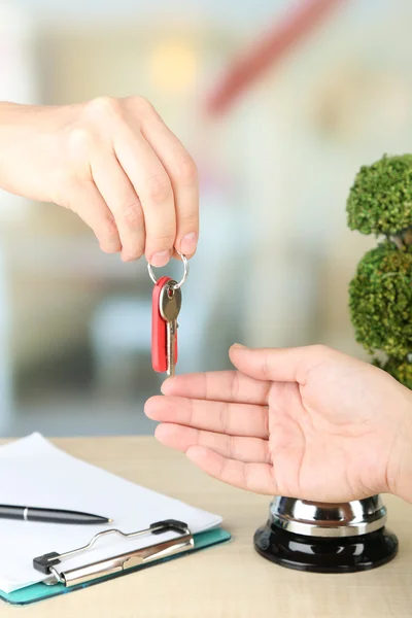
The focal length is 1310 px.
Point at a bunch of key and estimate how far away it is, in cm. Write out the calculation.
Position in the image: (166, 321)
Opposite edges: (162, 372), (182, 255)
Span in pixels = √((182 - 162)² + (372 - 255)²) = 119 px
True span ≈ 7.7 cm
Depth = focal length · true span / span in pixels = 1310 · 7.7 / 119 = 84.8 cm
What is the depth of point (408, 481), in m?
0.800
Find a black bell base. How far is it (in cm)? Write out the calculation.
Position in the image: (325, 550)
Opposite edges: (254, 547), (397, 552)
Span in pixels = √((397 - 254)² + (552 - 547)²) = 143 px
True span ≈ 8.9 cm
Depth = focal length · true span / span in pixels = 1310 · 8.9 / 143 = 81.5 cm
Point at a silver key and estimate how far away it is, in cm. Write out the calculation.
Position in the image: (170, 319)
Opposite edges: (170, 280), (171, 375)
Span in pixels = √((171 - 170)² + (375 - 280)²) = 95 px
True span ≈ 6.2 cm
Depth = focal length · true span / span in pixels = 1310 · 6.2 / 95 = 85.5 cm
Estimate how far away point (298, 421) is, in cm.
87.1
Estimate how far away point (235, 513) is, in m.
0.900
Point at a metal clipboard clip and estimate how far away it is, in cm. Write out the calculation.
Position in the image: (115, 560)
Opposite edges: (35, 569), (192, 536)
Span in pixels = √((192 - 35)² + (569 - 536)²) = 160 px
True span ≈ 9.7 cm
Depth = focal length · true span / span in pixels = 1310 · 9.7 / 160 = 79.4 cm
